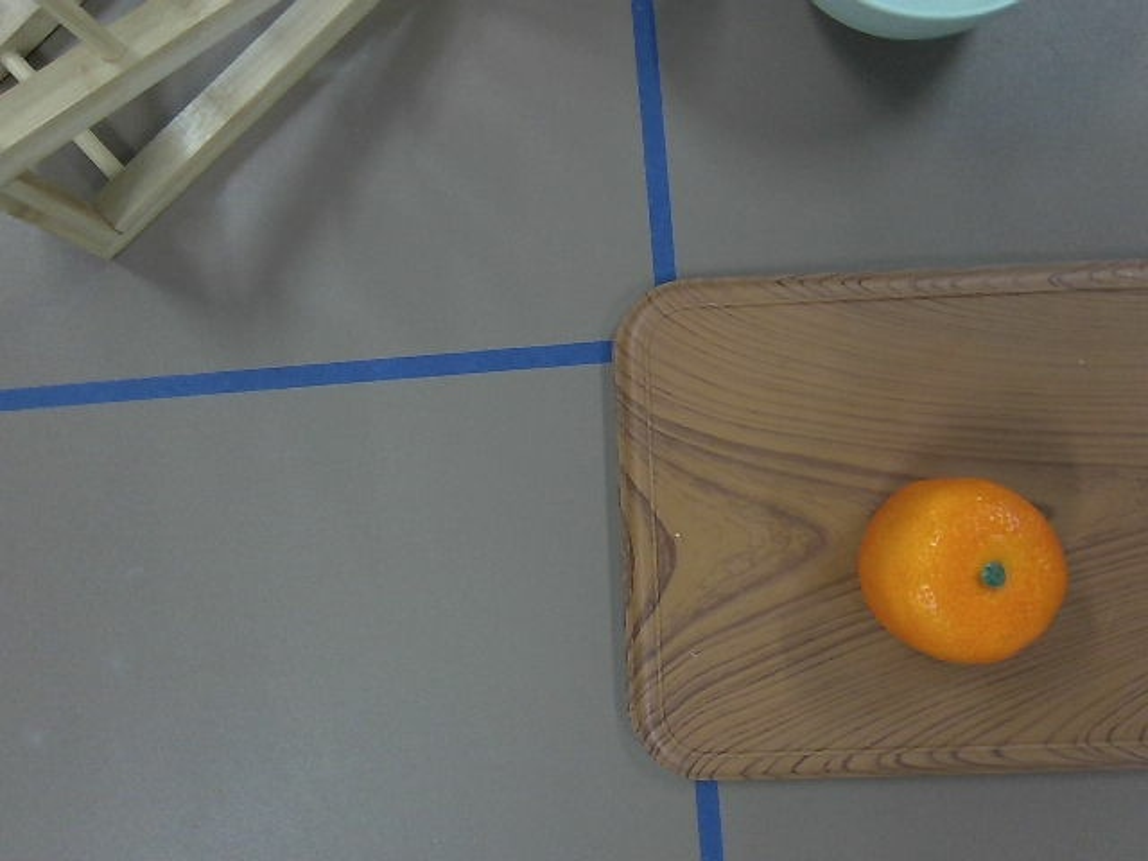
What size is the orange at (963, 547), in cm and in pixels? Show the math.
True span ≈ 6.8 cm
Endpoints: (963, 479), (963, 662)
Apparent span = 662 − 479 = 183 px
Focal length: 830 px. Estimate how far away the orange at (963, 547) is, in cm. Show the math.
Distance from the camera = focal length × true span / apparent span = 830 × 6.8 / 183 = 30.8 cm
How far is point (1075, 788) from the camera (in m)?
0.356
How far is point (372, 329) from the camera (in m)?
0.381
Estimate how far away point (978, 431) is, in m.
0.357
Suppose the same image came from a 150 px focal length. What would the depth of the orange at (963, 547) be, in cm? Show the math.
Distance from the camera = focal length × true span / apparent span = 150 × 6.8 / 183 = 5.6 cm
